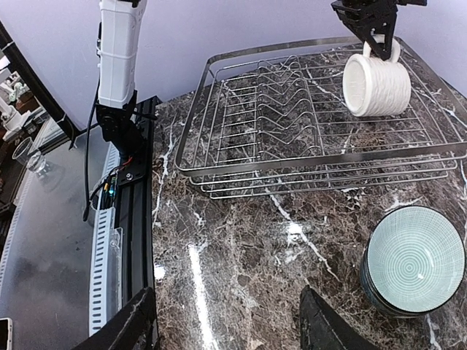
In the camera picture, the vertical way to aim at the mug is up.
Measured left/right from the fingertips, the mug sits 213 millimeters right.
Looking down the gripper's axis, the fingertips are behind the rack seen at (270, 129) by 388 millimeters.
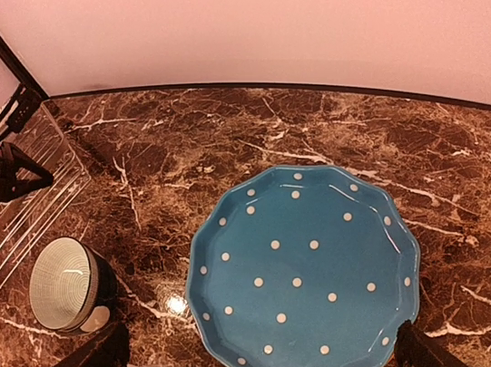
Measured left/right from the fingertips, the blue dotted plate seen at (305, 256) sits 36 millimeters right.
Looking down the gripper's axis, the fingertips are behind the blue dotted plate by 146 millimeters.
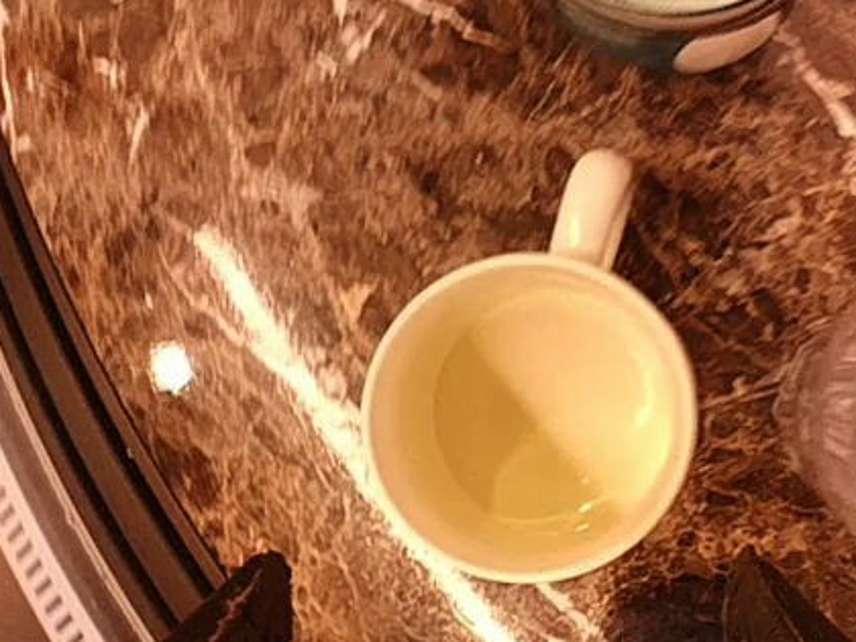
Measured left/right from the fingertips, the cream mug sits 4 millimeters right.
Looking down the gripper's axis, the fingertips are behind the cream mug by 108 millimeters.
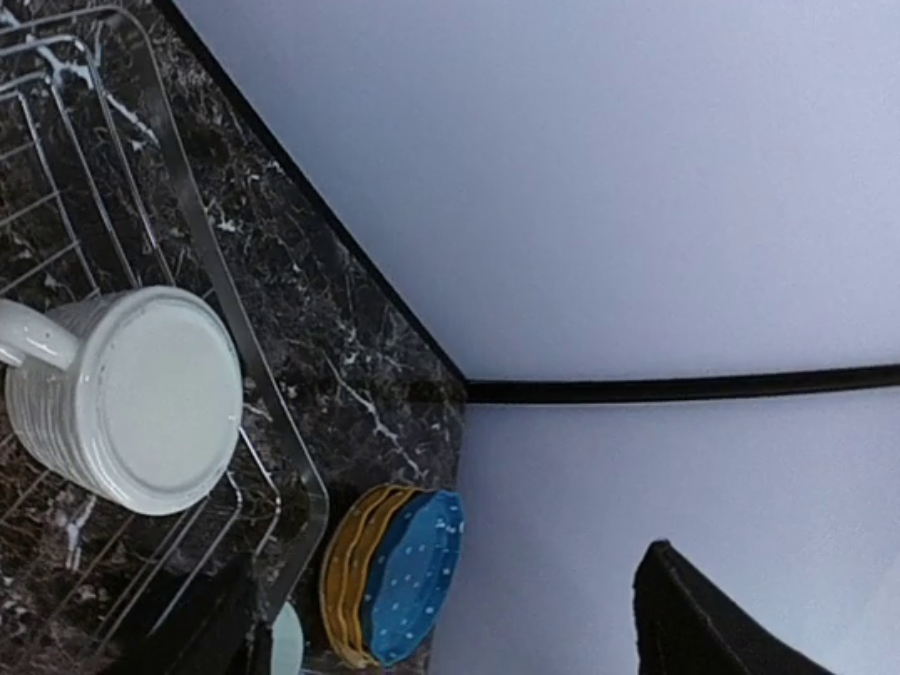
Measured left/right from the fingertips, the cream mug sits 131 millimeters left.
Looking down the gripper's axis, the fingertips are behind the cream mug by 105 millimeters.
